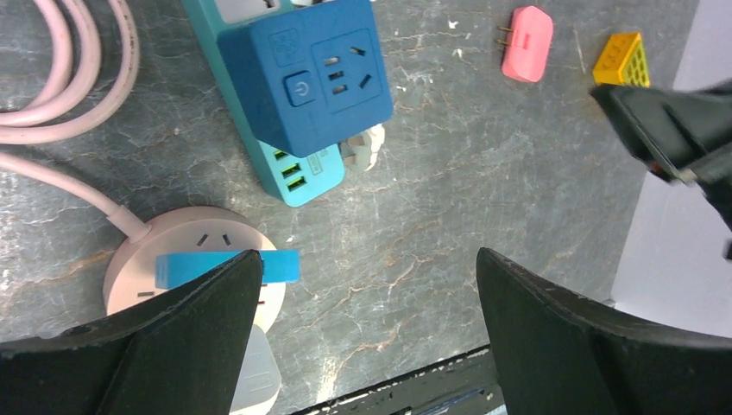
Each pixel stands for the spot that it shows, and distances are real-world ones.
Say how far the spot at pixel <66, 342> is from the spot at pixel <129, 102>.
around 17.6 centimetres
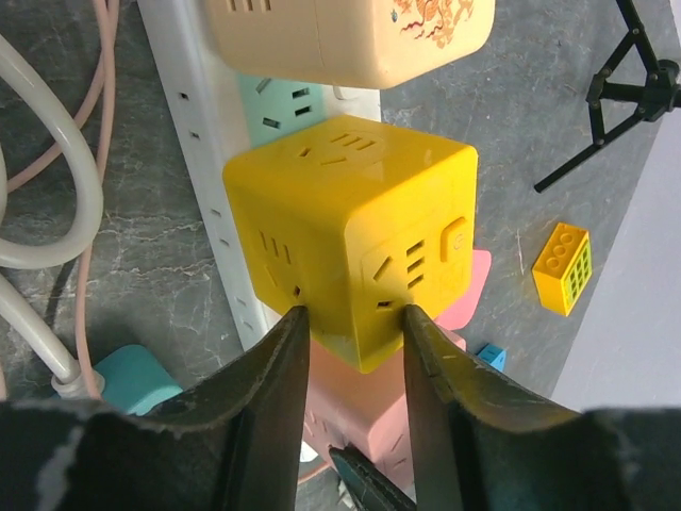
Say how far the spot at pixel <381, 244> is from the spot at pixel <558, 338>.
around 63.0 centimetres
